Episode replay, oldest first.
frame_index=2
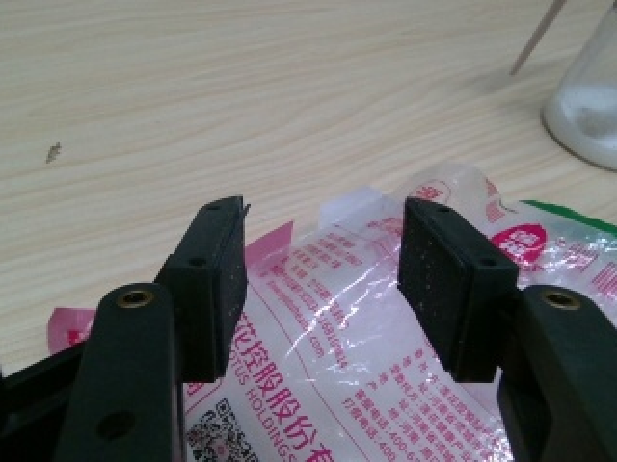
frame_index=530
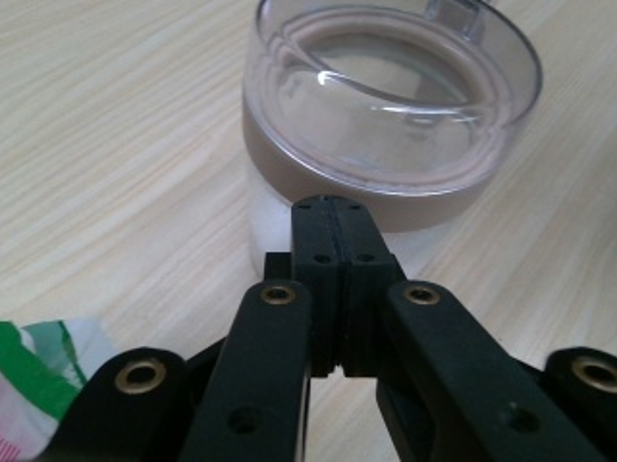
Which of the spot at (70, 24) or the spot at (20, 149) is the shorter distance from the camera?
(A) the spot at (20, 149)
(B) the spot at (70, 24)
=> A
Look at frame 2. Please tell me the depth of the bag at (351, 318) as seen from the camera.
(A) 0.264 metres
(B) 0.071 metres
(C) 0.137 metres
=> C
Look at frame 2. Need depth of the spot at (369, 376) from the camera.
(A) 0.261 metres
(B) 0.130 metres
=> B
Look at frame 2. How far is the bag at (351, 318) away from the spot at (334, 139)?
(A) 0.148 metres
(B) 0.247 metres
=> A
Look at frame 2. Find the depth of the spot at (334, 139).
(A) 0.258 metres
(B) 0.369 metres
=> A
